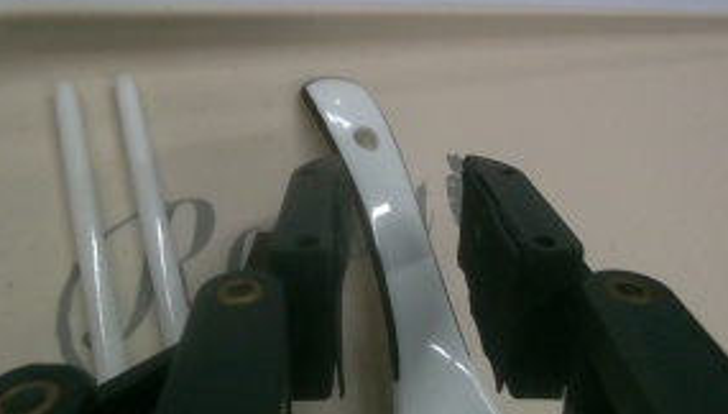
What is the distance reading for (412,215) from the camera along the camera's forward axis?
0.103 metres

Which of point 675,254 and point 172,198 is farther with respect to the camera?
point 675,254

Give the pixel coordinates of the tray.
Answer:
(701, 157)

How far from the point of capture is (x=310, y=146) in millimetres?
124

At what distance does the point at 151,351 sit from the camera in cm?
9.5

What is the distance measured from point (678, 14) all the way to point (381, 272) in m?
0.202

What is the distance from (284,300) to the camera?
0.067m

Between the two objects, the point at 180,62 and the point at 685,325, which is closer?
the point at 685,325

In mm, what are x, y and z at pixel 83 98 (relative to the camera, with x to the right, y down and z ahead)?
(-52, -20, 98)

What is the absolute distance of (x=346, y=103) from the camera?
127 millimetres

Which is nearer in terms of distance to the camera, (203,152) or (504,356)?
(504,356)

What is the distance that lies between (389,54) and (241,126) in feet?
0.162

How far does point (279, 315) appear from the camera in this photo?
0.209 feet

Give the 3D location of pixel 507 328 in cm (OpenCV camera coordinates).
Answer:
(2.0, 1.7, 8.0)

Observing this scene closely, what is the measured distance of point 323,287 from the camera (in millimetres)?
70

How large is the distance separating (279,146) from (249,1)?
39 mm

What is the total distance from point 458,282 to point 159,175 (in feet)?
0.229

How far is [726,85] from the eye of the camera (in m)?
0.261
